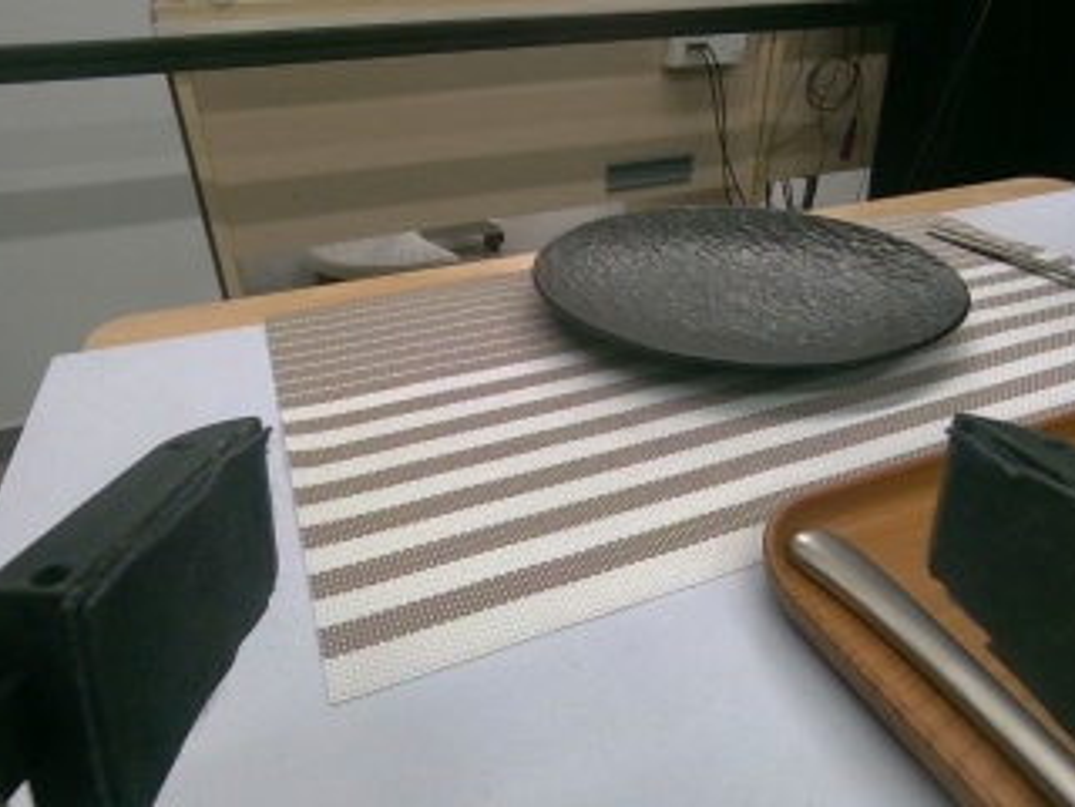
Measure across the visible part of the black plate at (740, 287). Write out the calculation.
Physical size ~ 20.0 cm
Edges: (539, 287), (965, 287)
Size in pixels = 965 - 539 = 426 px
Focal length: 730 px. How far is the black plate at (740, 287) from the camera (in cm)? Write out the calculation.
Distance = focal length * physical size / size in pixels = 730 * 20.0 / 426 = 34.3 cm
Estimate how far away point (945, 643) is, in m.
0.179
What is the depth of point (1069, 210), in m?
0.507
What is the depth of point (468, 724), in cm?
17.3
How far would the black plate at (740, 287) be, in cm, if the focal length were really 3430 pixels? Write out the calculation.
Distance = focal length * physical size / size in pixels = 3430 * 20.0 / 426 = 161.0 cm
